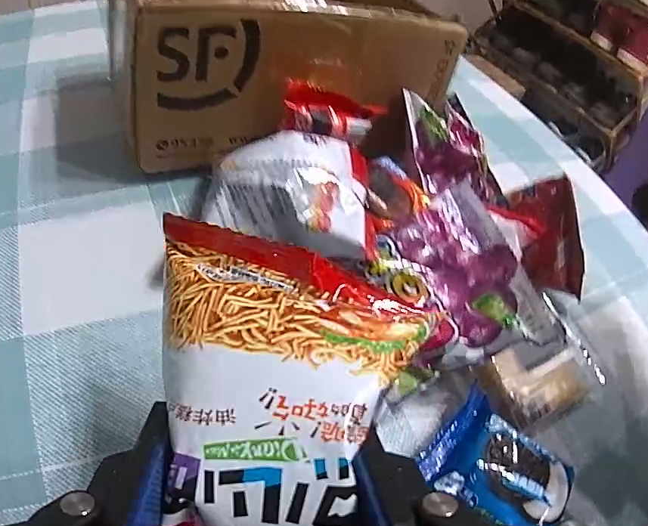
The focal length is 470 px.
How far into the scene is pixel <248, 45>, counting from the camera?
Looks like 218 mm.
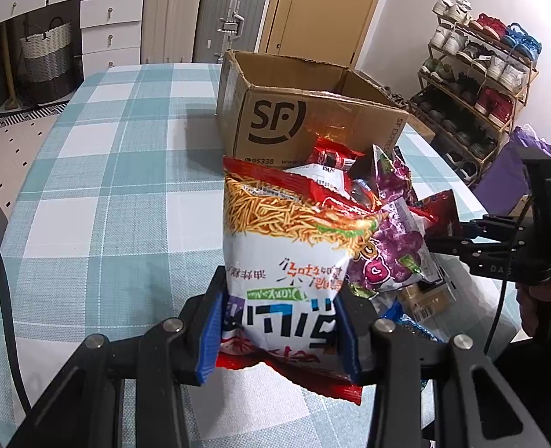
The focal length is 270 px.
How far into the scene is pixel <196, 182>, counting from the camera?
Looks like 281 mm.
